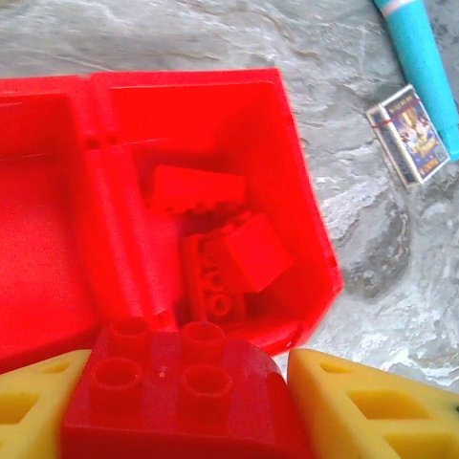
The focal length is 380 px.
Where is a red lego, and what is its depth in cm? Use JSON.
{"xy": [181, 388], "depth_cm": 6.7}
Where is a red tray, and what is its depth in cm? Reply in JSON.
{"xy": [313, 238], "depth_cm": 22.5}
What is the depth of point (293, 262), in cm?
24.4
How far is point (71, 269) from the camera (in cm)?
23.5
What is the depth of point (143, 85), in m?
0.191
